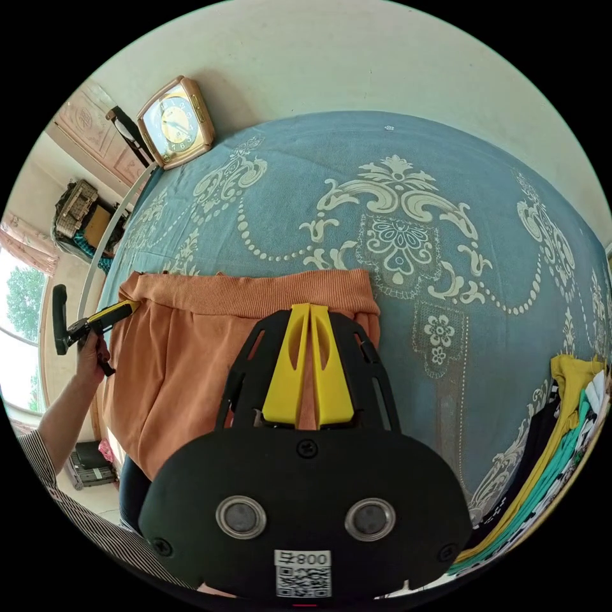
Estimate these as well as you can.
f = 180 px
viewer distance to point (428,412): 17.6 cm
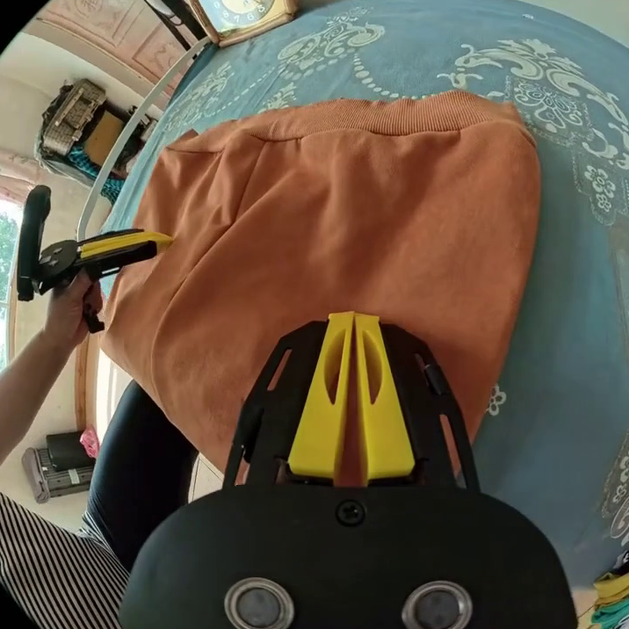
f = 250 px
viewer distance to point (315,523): 4.2 cm
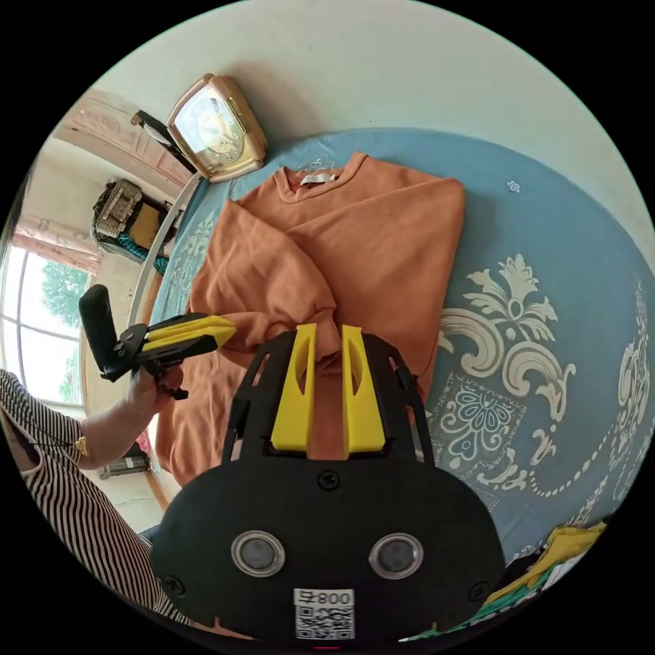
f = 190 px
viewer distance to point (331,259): 29.4 cm
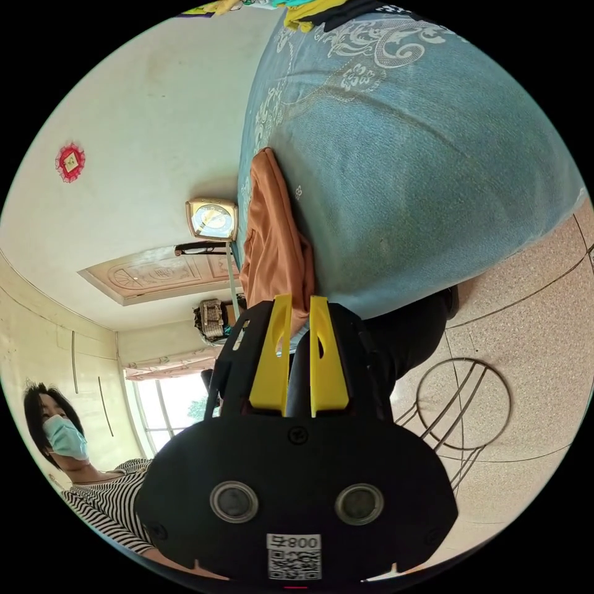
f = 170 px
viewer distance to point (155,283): 202.9 cm
